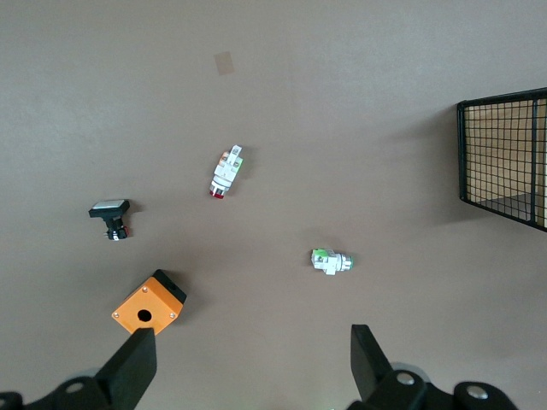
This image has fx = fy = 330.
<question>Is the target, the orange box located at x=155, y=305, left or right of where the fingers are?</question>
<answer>Left!</answer>
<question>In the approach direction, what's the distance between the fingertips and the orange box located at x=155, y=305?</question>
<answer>32.7 cm ahead.</answer>
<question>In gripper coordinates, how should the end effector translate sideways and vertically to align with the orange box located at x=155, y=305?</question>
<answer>Go 17.4 cm left and 11.3 cm down.</answer>
